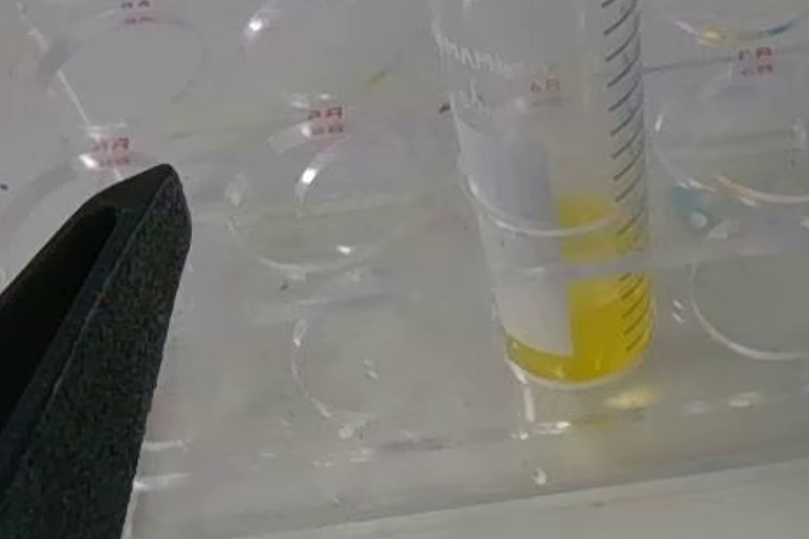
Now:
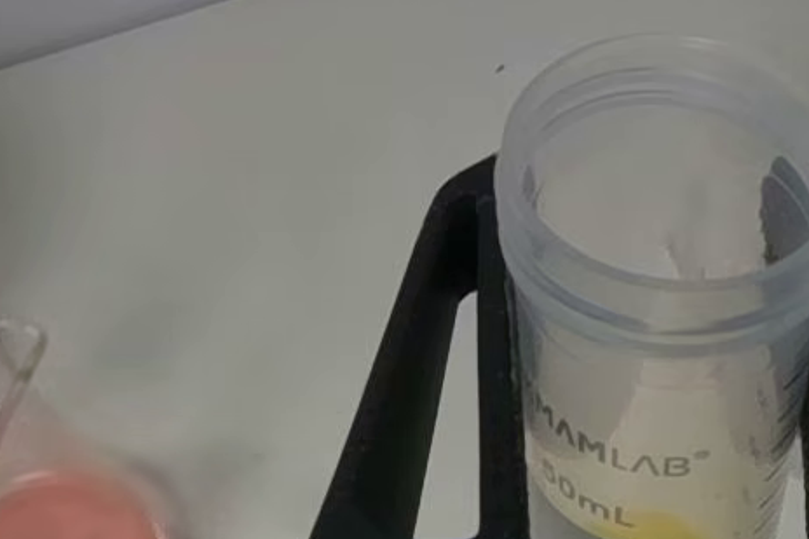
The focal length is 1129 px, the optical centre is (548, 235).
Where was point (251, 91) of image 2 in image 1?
out of view
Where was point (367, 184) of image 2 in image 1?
out of view
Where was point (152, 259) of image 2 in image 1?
out of view
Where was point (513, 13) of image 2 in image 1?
out of view
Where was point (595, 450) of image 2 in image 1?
moved
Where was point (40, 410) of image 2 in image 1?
out of view
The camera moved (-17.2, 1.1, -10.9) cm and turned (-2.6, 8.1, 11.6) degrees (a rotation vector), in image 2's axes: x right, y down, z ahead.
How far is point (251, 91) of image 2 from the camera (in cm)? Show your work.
In image 1: out of view, so can't triangulate
Estimated depth ≈ 41.8 cm
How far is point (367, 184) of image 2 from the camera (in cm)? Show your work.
In image 1: out of view, so can't triangulate
Estimated depth ≈ 39.1 cm
